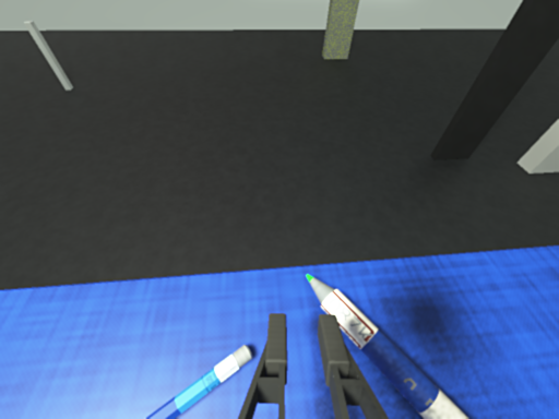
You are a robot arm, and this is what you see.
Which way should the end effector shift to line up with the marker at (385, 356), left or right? Right
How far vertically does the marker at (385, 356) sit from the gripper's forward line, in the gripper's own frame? Down by 1.5 in
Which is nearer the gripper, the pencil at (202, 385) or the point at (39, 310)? The pencil at (202, 385)
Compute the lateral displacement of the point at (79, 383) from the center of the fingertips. Left by 4.7 in
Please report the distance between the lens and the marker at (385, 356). 5.3 in
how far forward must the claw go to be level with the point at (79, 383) 0.5 in
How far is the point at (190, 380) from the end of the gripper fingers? 3.2 in
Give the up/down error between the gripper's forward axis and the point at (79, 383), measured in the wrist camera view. Down by 2.1 in
